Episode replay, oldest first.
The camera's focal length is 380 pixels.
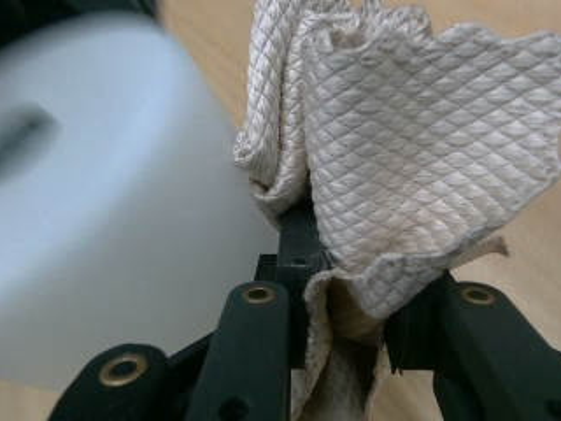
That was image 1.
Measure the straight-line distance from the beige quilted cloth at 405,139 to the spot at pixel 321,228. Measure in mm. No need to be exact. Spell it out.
twenty-five millimetres
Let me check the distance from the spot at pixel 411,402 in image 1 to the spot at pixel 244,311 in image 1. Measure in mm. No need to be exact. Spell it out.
ninety-five millimetres
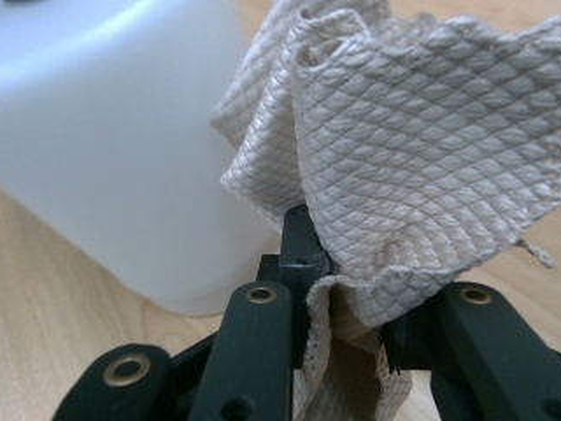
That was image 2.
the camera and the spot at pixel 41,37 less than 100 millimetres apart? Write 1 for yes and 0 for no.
1
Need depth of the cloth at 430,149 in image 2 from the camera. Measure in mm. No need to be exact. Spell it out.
fifty-nine millimetres
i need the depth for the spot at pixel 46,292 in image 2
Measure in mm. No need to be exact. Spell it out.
one hundred ninety-two millimetres
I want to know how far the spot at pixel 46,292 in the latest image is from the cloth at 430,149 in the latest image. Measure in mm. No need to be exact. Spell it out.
one hundred ninety-six millimetres
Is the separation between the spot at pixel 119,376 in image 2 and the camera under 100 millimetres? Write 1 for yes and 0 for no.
1
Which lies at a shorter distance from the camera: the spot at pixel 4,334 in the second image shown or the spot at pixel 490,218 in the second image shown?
the spot at pixel 490,218 in the second image shown
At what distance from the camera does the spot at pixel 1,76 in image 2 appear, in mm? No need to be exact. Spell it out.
seventy-one millimetres
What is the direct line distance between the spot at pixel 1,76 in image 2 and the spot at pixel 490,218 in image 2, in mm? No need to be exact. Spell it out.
eighty-eight millimetres
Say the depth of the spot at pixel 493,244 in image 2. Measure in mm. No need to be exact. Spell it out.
sixty-one millimetres
